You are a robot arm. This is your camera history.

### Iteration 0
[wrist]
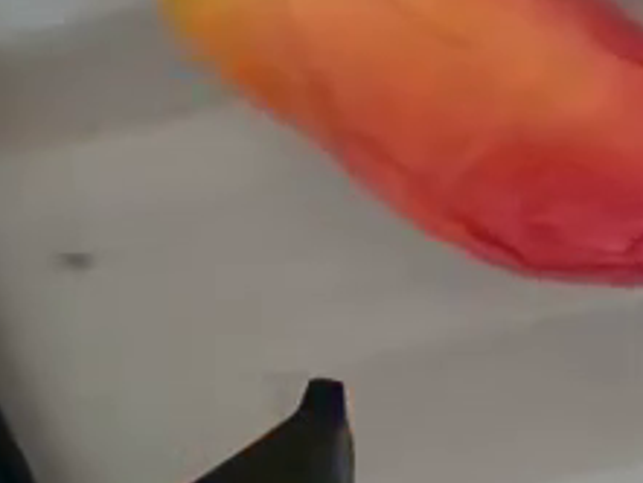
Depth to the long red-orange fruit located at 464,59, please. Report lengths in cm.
15 centimeters

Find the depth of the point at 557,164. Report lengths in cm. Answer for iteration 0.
15 centimeters


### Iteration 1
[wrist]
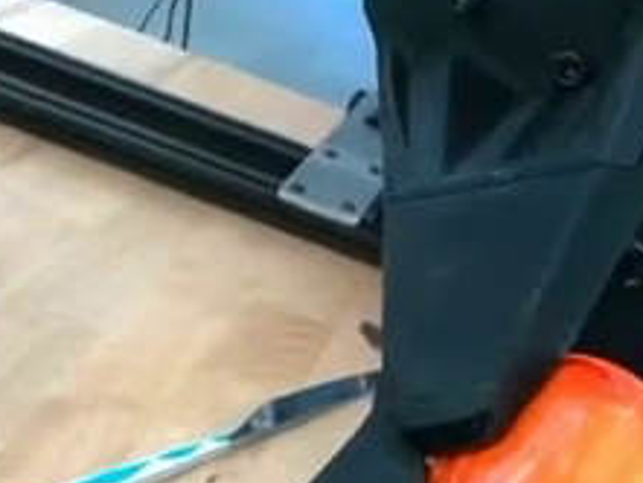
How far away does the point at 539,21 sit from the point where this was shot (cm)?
13 centimeters

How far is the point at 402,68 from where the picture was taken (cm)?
13 centimeters

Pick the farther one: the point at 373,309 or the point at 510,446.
the point at 373,309

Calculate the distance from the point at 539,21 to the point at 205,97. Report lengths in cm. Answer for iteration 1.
54 centimeters

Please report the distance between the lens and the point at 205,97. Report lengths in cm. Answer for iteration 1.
65 centimeters

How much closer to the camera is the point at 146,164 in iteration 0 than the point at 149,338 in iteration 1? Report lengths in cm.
25 centimeters

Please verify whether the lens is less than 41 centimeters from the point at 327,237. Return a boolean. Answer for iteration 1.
false

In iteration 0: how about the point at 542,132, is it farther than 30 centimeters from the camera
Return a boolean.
false

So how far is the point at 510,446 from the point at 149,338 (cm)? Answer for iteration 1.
39 centimeters

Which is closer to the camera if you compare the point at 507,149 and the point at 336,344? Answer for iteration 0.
the point at 507,149

